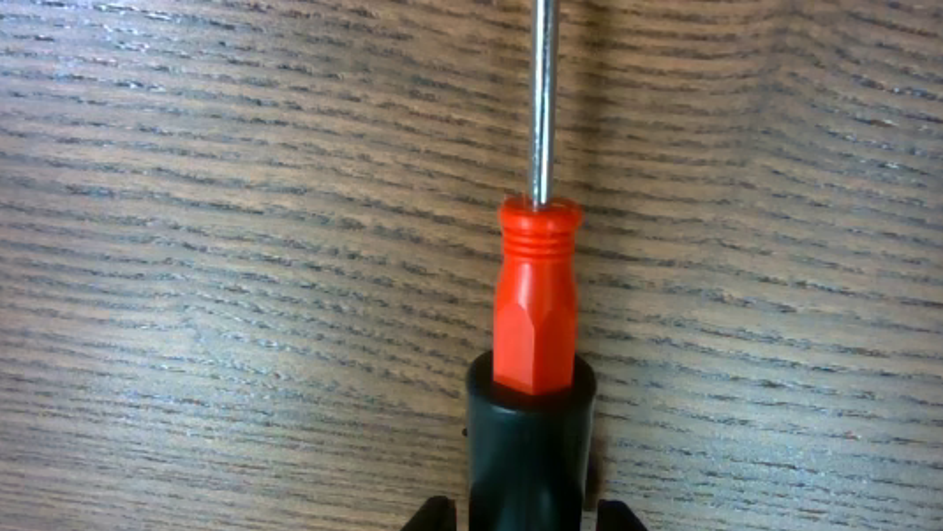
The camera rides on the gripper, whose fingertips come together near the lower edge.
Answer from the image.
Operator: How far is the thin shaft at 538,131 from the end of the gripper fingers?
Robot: 6.3 cm
